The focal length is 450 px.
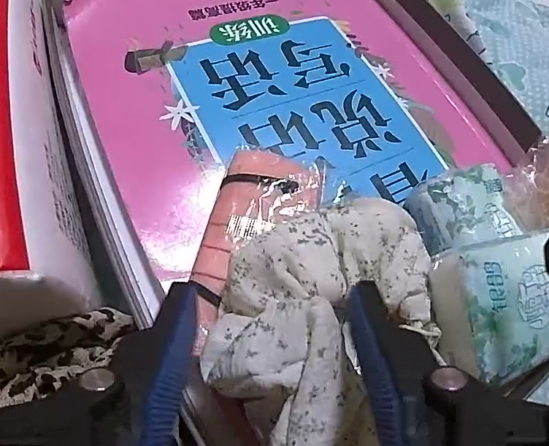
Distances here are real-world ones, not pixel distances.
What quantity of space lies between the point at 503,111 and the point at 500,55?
0.078 metres

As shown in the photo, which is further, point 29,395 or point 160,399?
point 29,395

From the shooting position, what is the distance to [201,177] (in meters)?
0.203

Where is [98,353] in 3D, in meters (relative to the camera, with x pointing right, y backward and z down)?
(-0.055, -0.129, 0.042)

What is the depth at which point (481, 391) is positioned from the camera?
7.4 cm

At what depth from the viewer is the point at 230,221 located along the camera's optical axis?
17.7 cm

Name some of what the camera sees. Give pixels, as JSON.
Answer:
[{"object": "floral cloth", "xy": [318, 296]}]

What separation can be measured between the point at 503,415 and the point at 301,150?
168 mm

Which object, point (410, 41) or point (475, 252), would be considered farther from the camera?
point (410, 41)

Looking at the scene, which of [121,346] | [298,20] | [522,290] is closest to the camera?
[121,346]

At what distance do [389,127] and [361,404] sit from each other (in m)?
0.167

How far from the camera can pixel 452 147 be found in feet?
0.789

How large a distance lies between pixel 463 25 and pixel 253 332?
0.265m

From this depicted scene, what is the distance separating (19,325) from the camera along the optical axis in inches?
4.56

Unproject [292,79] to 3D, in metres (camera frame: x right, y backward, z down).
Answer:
(0.010, -0.239, -0.079)

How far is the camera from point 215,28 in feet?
0.808

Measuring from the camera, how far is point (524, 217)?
19.6cm

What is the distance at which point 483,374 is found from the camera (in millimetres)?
138
